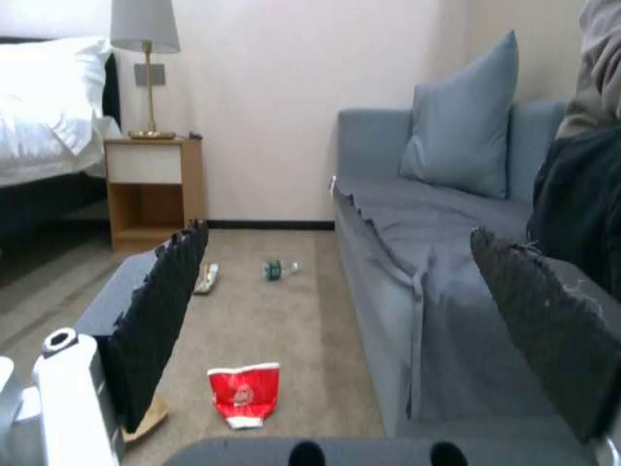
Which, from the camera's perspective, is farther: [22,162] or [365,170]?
[365,170]

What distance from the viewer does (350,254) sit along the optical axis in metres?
1.056

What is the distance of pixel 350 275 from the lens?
113.1cm

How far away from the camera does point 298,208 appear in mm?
2053

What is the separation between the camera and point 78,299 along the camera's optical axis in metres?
1.207

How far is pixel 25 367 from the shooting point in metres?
0.869

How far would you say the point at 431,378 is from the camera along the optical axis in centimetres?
51.8

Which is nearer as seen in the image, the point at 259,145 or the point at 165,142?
the point at 165,142

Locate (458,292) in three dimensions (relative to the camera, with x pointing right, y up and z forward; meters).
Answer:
(0.249, -0.074, 0.529)

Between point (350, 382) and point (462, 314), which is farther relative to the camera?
point (350, 382)

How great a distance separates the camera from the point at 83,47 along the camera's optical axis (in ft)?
5.588

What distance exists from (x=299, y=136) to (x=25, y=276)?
4.776 ft

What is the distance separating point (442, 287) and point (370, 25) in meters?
1.674

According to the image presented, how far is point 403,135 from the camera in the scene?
1.816 metres

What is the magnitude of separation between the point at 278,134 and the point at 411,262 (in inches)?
59.96

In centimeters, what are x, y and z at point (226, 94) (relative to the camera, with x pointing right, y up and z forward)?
(-52.2, 64.1, 192.4)

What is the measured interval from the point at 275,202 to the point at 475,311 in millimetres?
1622
